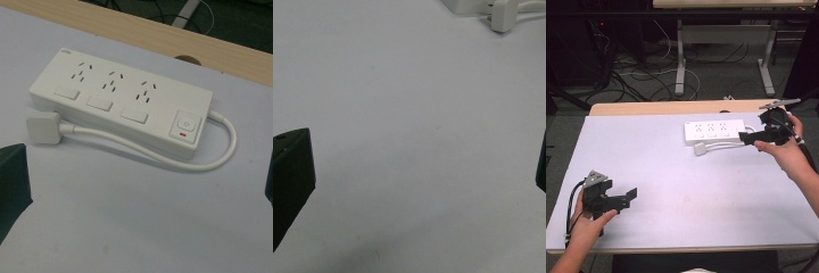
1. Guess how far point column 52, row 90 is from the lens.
roughly 12 inches
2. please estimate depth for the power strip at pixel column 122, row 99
roughly 12 inches
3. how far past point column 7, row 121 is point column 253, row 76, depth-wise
roughly 3 inches
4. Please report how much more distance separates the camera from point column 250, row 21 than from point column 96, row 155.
roughly 43 inches
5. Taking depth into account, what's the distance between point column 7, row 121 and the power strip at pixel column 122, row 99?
roughly 6 inches
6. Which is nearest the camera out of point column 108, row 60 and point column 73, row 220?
point column 73, row 220
